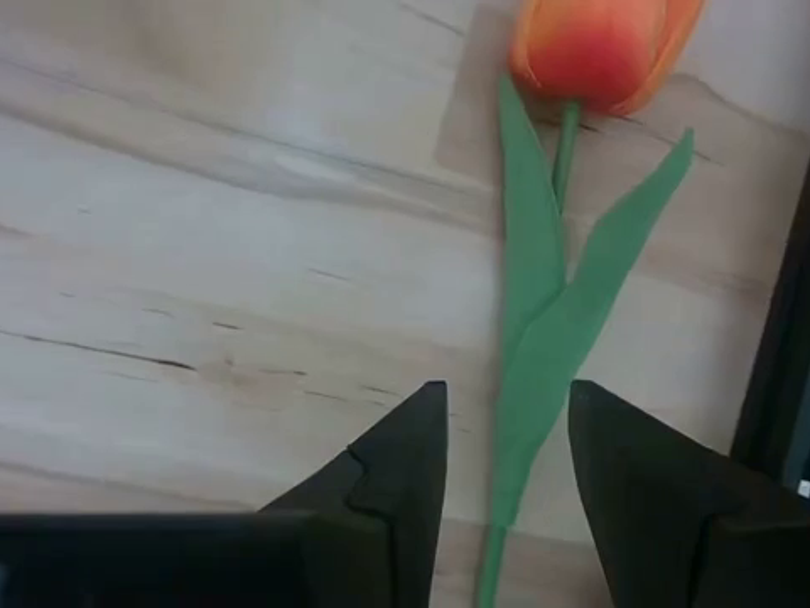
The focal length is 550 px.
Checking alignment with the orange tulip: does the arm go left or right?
right

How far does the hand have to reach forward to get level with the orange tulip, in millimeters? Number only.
36

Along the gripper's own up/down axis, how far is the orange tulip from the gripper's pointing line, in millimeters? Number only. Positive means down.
-67

